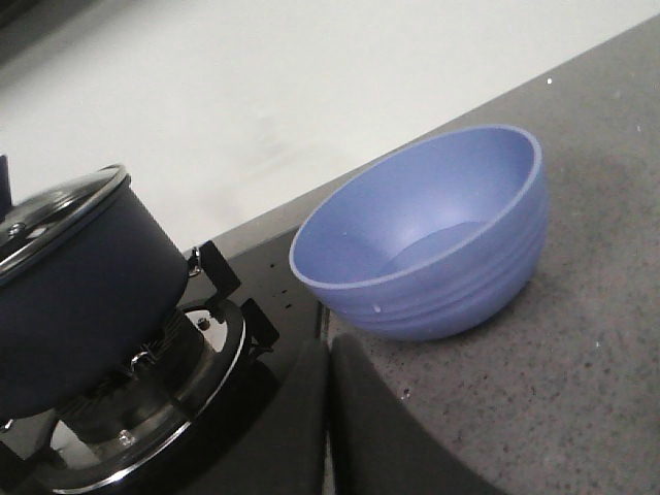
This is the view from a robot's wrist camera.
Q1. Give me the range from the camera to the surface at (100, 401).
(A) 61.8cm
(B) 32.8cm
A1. B

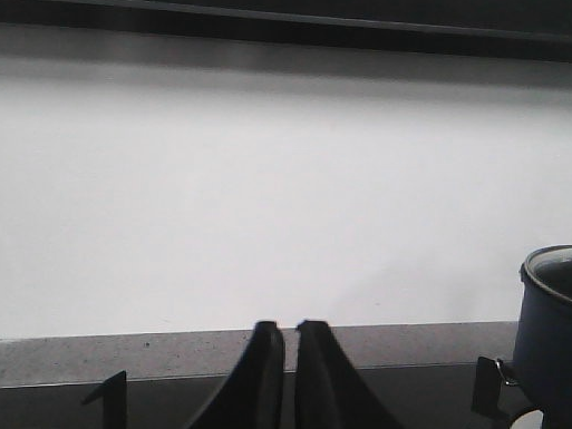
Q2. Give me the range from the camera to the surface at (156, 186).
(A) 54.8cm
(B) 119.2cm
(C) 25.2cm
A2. A

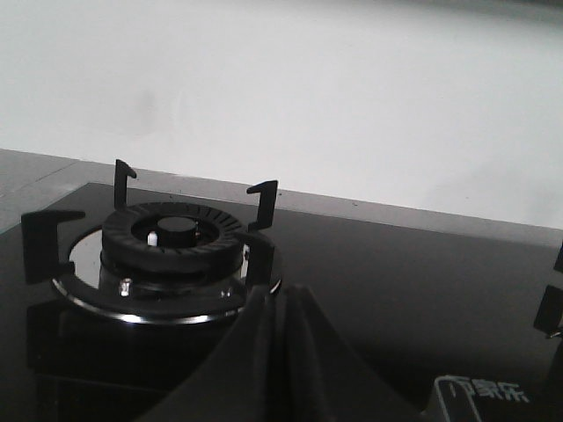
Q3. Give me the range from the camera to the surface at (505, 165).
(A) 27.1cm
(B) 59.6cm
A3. B

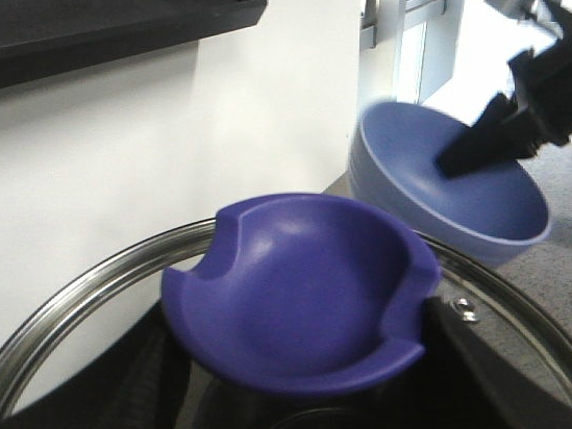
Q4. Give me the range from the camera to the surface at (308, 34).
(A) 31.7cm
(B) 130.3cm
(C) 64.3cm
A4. C

